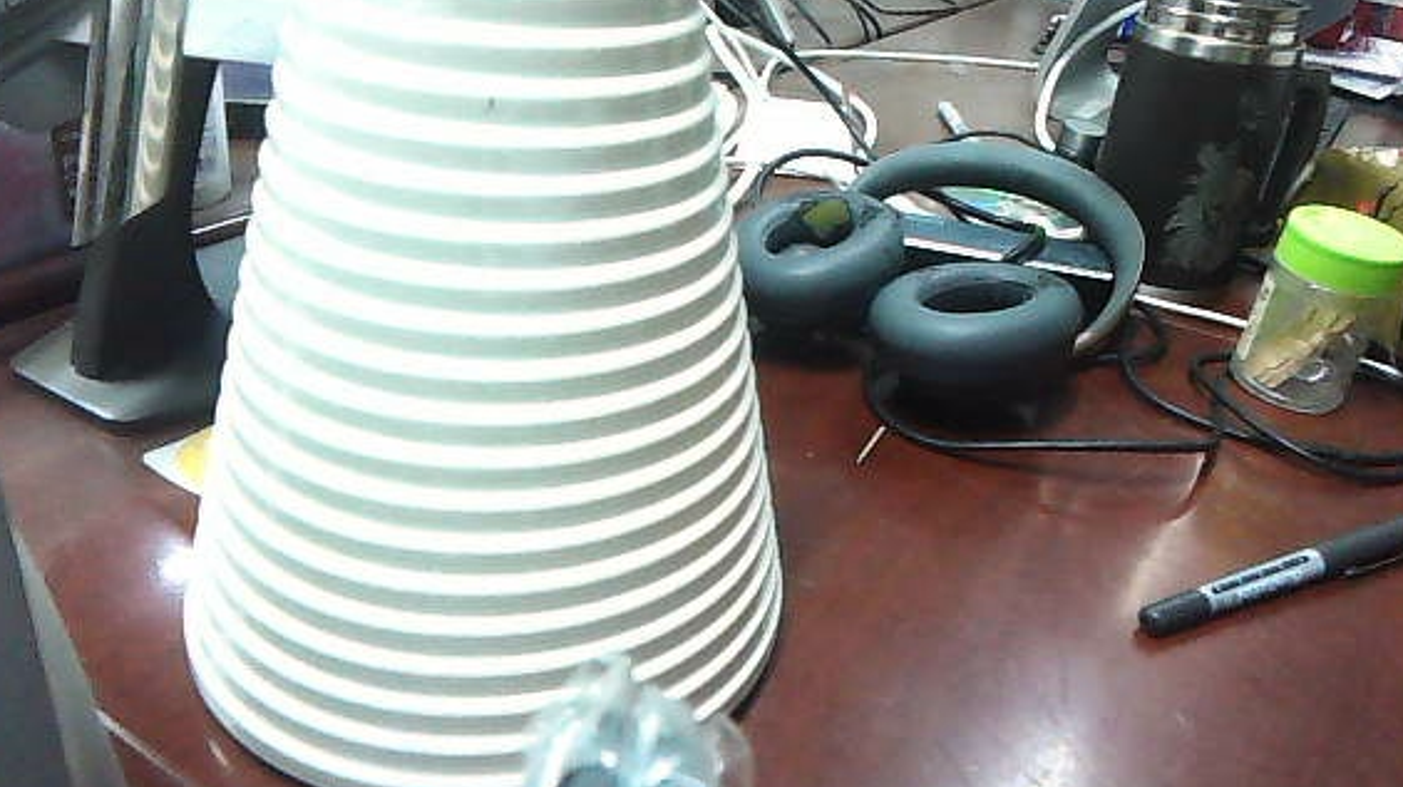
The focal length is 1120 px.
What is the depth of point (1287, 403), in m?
0.493
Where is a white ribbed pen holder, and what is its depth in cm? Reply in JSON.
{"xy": [490, 480], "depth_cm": 24.4}
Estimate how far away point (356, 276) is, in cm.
23.4
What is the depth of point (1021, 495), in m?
0.412
